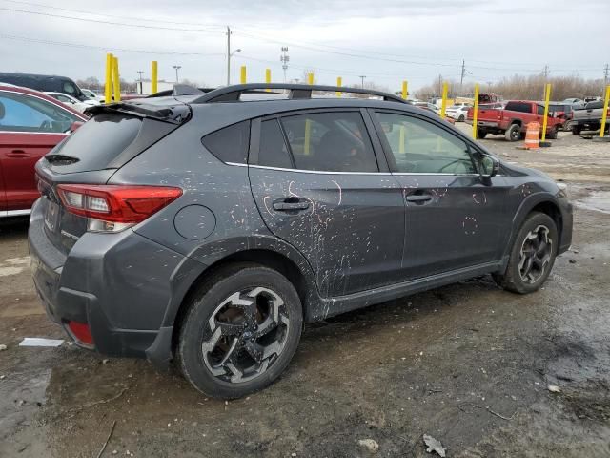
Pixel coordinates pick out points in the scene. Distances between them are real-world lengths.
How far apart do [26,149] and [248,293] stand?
4200 millimetres

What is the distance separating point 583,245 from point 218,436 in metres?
5.39

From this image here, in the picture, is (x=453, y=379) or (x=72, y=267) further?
(x=453, y=379)

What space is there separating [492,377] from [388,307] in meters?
1.22

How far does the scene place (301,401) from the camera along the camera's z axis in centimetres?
295

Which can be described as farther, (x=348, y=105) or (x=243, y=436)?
(x=348, y=105)

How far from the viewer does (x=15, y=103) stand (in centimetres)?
593

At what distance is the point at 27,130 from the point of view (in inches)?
233

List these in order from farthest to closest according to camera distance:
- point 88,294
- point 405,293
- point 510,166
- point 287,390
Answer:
1. point 510,166
2. point 405,293
3. point 287,390
4. point 88,294

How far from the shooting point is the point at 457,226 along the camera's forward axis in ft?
12.5

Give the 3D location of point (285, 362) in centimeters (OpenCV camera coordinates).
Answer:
(-11, 78, 309)

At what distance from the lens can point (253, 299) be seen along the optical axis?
2.87 meters

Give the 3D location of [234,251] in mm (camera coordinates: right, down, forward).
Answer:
(-362, 116, 2736)

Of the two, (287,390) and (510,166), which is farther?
(510,166)

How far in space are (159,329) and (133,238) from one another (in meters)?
0.48

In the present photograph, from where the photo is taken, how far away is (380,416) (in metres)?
2.81

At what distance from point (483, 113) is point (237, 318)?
23.7 metres

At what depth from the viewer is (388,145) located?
3.53 meters

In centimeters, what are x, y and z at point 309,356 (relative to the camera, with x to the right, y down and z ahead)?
(3, 83, 347)

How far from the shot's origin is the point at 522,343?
370 cm

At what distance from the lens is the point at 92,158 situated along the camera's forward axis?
276cm

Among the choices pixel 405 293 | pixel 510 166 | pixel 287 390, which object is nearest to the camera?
pixel 287 390

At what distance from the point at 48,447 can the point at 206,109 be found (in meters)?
1.87
